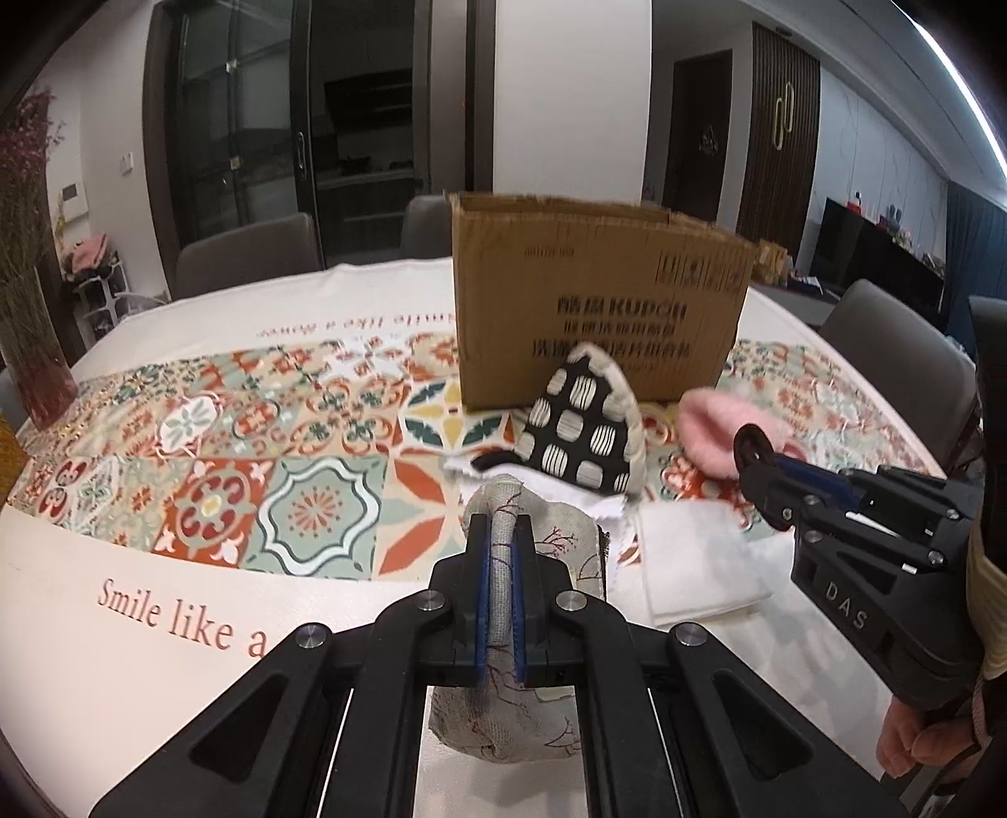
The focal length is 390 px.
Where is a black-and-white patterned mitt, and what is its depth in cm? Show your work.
Pixel: (582, 435)
Endpoints: (533, 404), (632, 494)
Size in the image = sqrt((632 - 533)^2 + (494 - 404)^2) = 134 px
Physical size: about 8.9 cm
Depth = focal length * physical size / size in the image = 390 * 8.9 / 134 = 25.9 cm
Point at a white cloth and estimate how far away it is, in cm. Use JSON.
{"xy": [700, 572], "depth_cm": 19.8}
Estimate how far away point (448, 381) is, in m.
0.34
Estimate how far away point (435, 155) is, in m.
1.30
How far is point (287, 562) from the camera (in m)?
0.20
